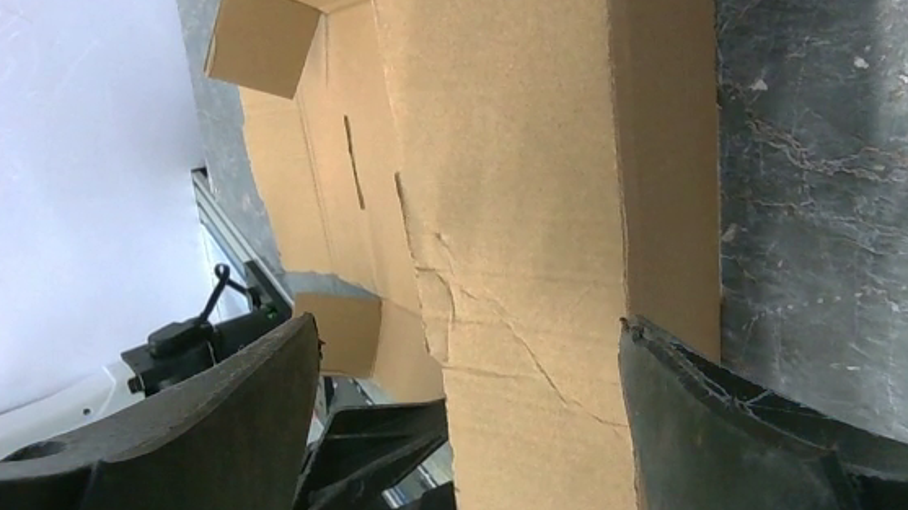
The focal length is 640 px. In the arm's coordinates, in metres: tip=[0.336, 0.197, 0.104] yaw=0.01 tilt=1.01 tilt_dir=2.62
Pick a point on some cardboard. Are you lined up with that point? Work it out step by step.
Cardboard: at (545, 5)
Going straight down, the gripper lands at: (554, 298)
Error right in the picture: about -0.011 m
Error up in the picture: about 0.070 m
Picture right, in the arm's axes = (cos(yaw), sin(yaw)) = (cos(0.01), sin(0.01)) = (1.000, 0.010)
Picture up, in the arm's axes = (-sin(yaw), cos(yaw)) = (-0.010, 1.000)
Move = error right * picture right + error up * picture up = -0.011 * (1.000, 0.010) + 0.070 * (-0.010, 1.000) = (-0.012, 0.070) m
Target = tip + move = (0.336, 0.197) + (-0.012, 0.070) = (0.324, 0.267) m
Distance to move = sqrt((-0.012)^2 + 0.070^2) = 0.071 m
Lined up (within 0.02 m)? 0.071 >= 0.02, so no
